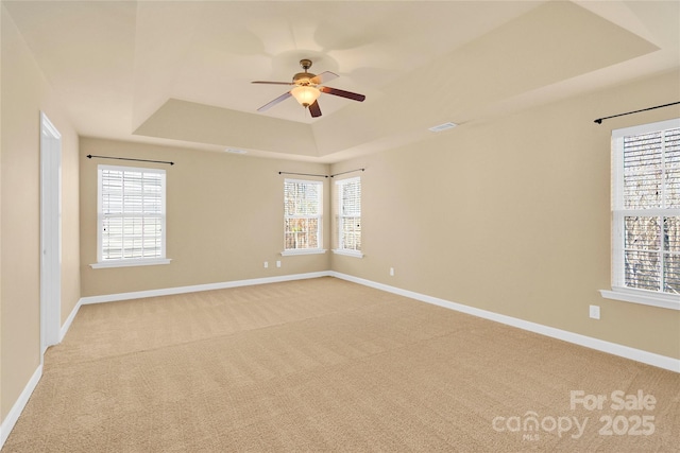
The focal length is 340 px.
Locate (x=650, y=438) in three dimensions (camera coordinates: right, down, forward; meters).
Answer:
(1.80, 1.23, 1.96)

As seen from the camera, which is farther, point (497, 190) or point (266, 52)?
point (497, 190)

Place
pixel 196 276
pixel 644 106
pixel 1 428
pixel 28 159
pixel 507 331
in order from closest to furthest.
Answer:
pixel 1 428, pixel 28 159, pixel 644 106, pixel 507 331, pixel 196 276

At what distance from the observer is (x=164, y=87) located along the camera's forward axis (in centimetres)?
356

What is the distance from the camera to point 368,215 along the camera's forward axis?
6293 millimetres

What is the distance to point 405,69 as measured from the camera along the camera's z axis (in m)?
3.76

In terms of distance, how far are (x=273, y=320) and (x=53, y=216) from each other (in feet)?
8.36

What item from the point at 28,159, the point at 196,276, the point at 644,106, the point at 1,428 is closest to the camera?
the point at 1,428

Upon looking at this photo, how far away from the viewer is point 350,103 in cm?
489

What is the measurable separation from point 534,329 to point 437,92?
9.51 feet

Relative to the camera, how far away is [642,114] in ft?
9.82

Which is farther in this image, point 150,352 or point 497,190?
point 497,190

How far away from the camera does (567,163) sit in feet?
11.5

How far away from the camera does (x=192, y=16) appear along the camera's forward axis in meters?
2.40

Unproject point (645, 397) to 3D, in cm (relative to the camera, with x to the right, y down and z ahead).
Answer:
(216, 121, 239)

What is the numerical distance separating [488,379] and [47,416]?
10.1ft

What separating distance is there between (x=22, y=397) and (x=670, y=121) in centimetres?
533

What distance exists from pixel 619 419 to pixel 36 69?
4851 millimetres

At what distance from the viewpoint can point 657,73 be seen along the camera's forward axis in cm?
288

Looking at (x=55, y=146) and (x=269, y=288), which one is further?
(x=269, y=288)

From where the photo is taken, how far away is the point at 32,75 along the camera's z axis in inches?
100.0

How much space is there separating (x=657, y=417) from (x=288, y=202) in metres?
5.89

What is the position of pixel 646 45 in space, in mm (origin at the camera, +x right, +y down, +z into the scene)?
(2245, -1331, 2473)
